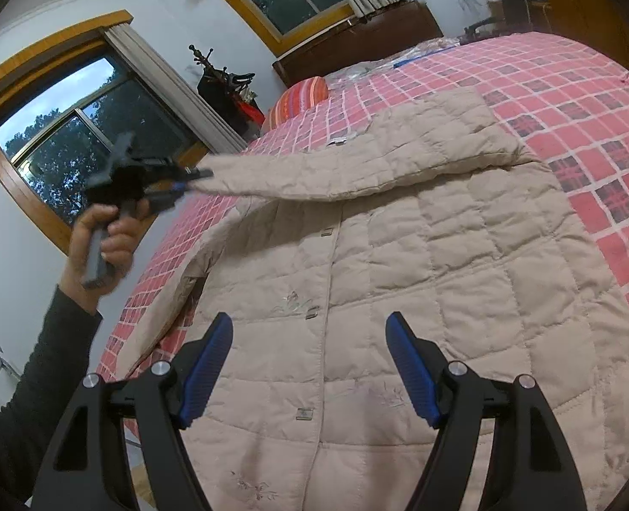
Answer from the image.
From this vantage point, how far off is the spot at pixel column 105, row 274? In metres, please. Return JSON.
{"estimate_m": 0.221}
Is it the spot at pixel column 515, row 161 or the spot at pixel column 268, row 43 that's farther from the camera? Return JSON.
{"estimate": "spot at pixel column 268, row 43"}
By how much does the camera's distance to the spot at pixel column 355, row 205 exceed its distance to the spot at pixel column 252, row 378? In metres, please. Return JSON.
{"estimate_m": 0.070}
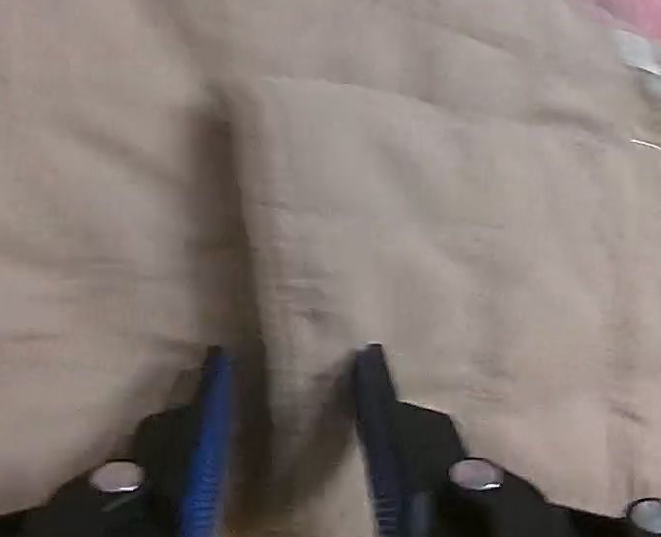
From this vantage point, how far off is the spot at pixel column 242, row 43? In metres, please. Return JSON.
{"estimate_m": 0.151}
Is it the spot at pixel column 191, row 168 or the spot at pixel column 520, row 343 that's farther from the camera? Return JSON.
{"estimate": "spot at pixel column 520, row 343"}
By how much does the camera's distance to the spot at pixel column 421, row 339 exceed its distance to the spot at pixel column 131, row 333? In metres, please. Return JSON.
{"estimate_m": 0.026}
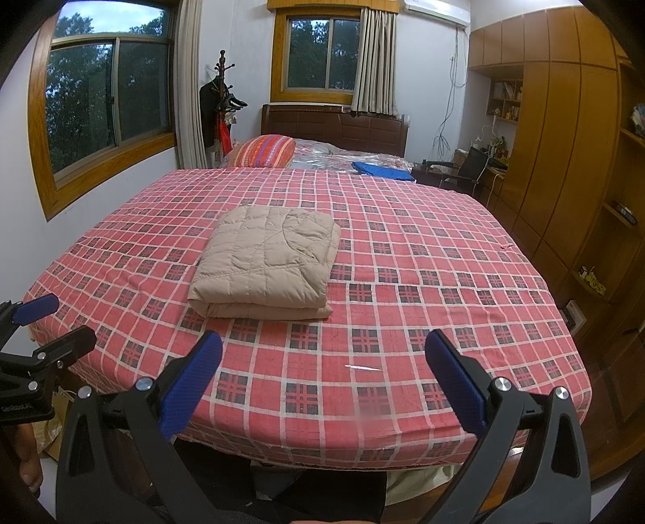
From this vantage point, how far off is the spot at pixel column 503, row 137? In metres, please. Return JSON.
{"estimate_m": 2.126}
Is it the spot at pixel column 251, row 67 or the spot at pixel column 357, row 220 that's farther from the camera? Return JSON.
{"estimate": "spot at pixel column 251, row 67"}
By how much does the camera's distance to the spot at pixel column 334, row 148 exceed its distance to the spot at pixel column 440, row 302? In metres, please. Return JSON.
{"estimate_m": 2.392}
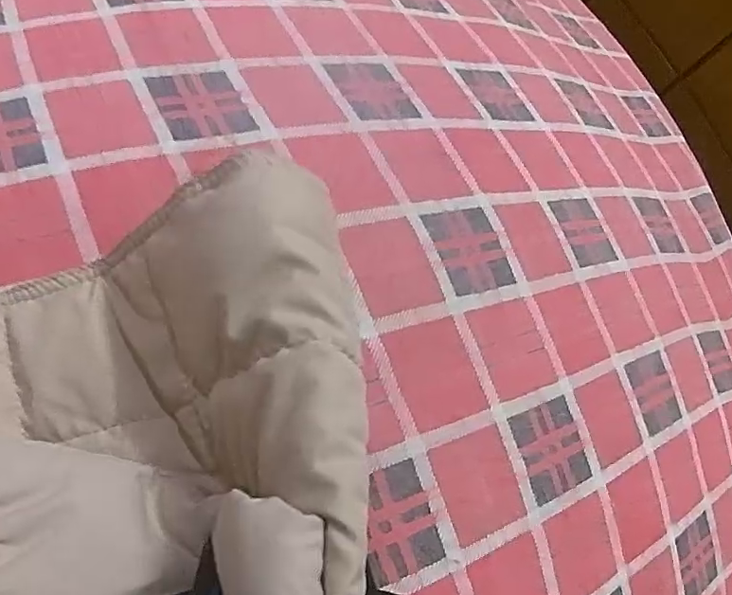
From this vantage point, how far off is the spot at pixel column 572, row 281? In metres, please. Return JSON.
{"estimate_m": 0.303}
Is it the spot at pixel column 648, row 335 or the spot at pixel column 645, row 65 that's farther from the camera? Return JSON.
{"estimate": "spot at pixel column 645, row 65"}
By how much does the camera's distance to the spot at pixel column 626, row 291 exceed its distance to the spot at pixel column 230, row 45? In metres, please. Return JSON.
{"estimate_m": 0.045}
